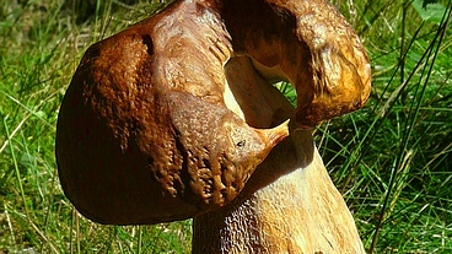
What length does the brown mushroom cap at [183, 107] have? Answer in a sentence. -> The real-world length of the brown mushroom cap at [183, 107] comes to approximately 3.7 in.
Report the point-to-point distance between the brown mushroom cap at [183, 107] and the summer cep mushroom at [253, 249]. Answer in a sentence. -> A string stretched from the brown mushroom cap at [183, 107] to the summer cep mushroom at [253, 249] would measure 2.3 in.
